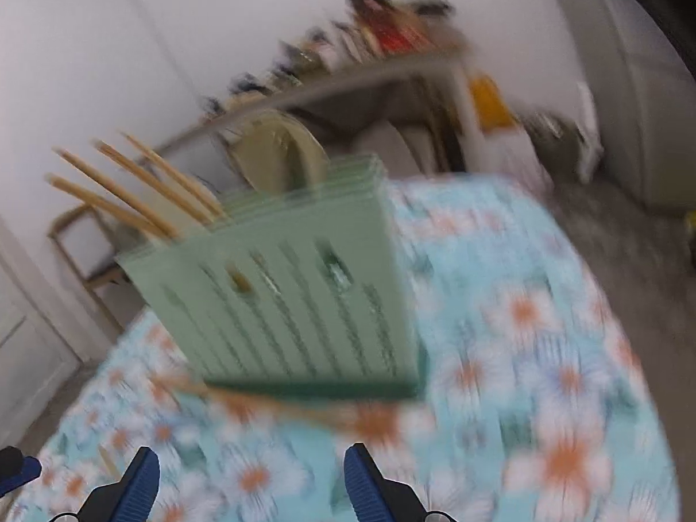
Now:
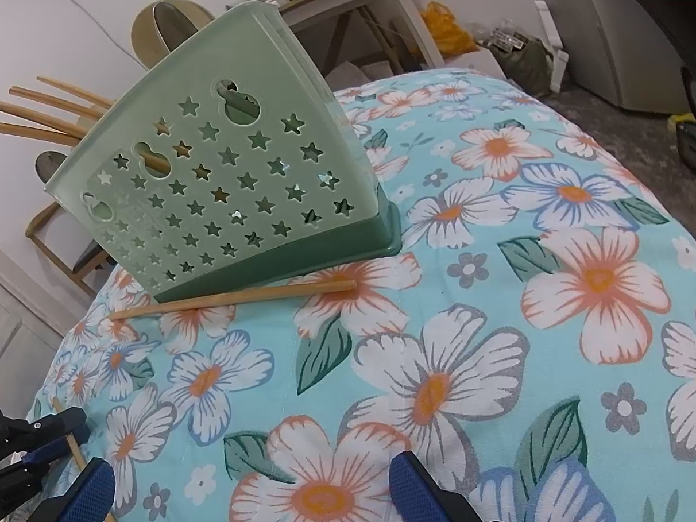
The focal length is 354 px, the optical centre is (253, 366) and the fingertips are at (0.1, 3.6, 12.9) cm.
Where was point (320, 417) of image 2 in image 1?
out of view
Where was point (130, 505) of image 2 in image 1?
out of view
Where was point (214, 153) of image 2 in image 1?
[297, 296]
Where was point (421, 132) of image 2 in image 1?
[461, 271]
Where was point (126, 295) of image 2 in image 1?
[166, 358]
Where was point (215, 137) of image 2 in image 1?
[302, 285]
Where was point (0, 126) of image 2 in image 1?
[85, 193]
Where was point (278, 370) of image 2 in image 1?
[317, 485]
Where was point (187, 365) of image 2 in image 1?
[236, 460]
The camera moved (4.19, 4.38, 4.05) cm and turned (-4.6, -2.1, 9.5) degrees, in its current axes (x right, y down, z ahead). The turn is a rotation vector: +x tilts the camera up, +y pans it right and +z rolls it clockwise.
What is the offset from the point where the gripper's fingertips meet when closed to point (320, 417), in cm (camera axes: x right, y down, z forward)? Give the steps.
Same point in image 1: out of view, so can't triangulate
Depth ≈ 12.8 cm
Right of the camera = (x - centre x) · depth / focal length = (320 - 253) · 12.8 / 354 = 2.4 cm
Down from the camera = (y - centre y) · depth / focal length = (417 - 366) · 12.8 / 354 = 1.8 cm
From the fingertips = (right, down, depth) - fingertips = (2.4, 1.8, 12.8) - (0.1, 3.6, 12.9) = (2.3, -1.8, -0.1) cm
Between the fingers? maybe
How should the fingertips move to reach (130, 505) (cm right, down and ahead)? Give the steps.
Same point in image 1: out of view, so can't triangulate
Depth ≈ 15.7 cm
Right of the camera ≈ -6.1 cm
Down from the camera ≈ 6.8 cm
From the fingertips = (right, down, depth) - fingertips = (-6.1, 6.8, 15.7) - (0.1, 3.6, 12.9) = (-6.2, 3.2, 2.8) cm
Between the fingers? no
